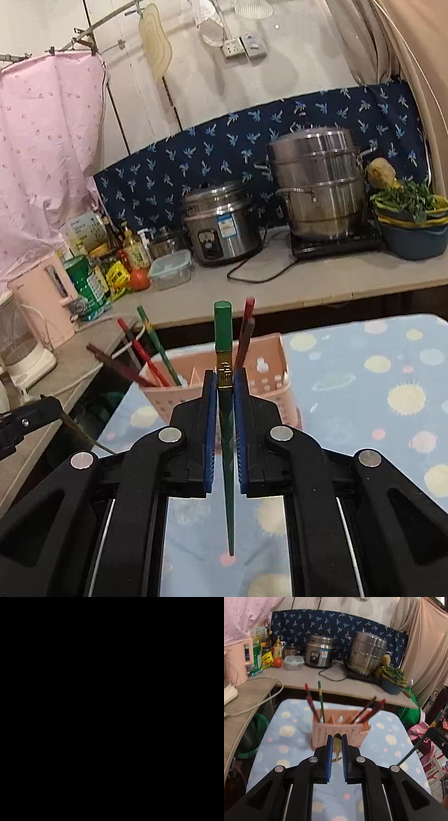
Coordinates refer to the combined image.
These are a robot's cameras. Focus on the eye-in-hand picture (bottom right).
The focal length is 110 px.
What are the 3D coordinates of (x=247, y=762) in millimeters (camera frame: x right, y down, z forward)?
(-470, 285, 406)

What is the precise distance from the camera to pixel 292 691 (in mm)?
715

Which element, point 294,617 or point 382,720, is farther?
point 294,617

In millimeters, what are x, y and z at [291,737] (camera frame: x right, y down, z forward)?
(-170, 107, 389)

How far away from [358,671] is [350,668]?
7.9 cm

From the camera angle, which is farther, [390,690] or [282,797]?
[390,690]

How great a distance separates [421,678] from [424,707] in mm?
390

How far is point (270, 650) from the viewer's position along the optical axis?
0.742m

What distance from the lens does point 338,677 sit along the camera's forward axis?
0.798m

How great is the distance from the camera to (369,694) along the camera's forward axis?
0.704m

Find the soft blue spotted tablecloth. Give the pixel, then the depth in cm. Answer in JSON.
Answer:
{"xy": [293, 741], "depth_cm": 37.7}

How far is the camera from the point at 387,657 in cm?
84.7

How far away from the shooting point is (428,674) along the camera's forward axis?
0.946 m

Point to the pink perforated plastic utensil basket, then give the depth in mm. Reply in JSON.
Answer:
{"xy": [322, 732], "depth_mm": 305}

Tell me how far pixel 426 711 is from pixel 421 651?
78.5cm

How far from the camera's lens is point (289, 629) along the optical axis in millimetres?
846

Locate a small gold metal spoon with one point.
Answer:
[337,742]

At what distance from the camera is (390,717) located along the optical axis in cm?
61.8

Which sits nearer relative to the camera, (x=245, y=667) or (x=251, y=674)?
(x=245, y=667)

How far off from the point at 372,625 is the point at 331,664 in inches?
23.95
